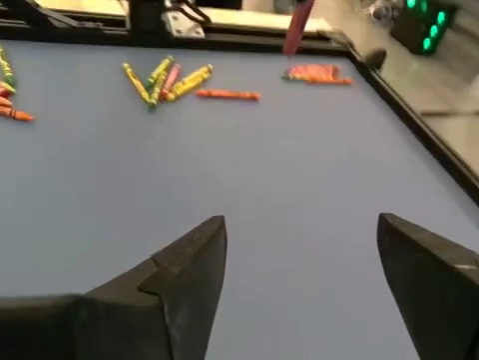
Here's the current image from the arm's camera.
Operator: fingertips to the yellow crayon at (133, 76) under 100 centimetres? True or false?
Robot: true
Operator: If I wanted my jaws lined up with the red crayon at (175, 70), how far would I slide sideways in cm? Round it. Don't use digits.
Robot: fifteen centimetres left
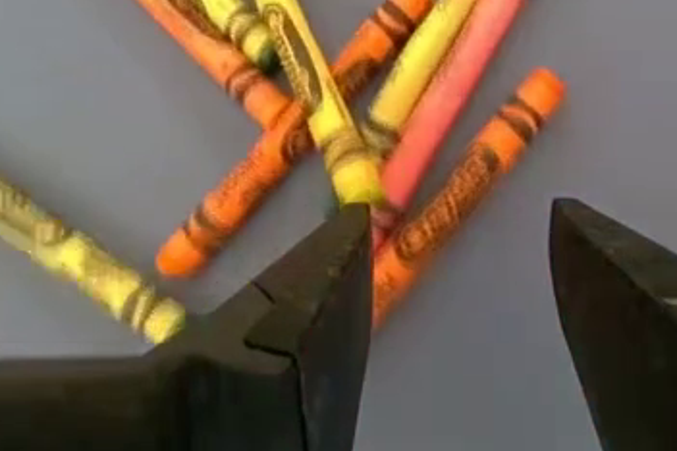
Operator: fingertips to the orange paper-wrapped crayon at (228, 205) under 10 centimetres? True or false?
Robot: true
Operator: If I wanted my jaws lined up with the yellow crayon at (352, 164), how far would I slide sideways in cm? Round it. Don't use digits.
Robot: two centimetres left
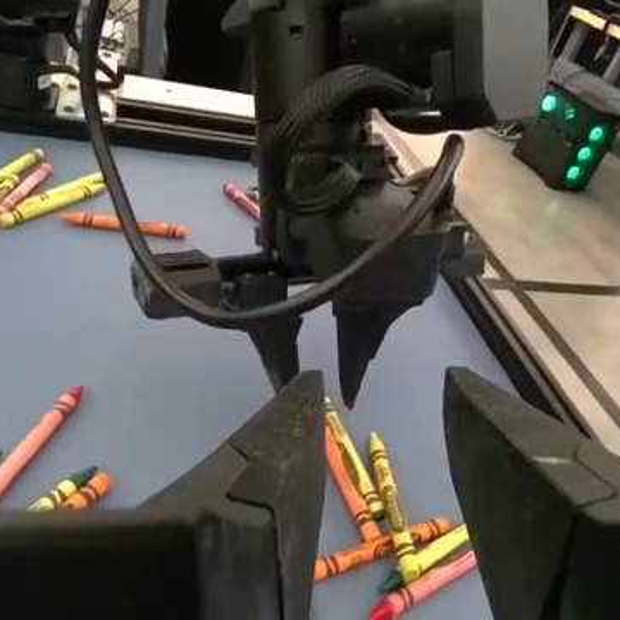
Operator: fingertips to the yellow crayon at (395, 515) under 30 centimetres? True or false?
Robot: true
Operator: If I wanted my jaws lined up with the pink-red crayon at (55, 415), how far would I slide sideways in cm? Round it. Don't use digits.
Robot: fifteen centimetres left
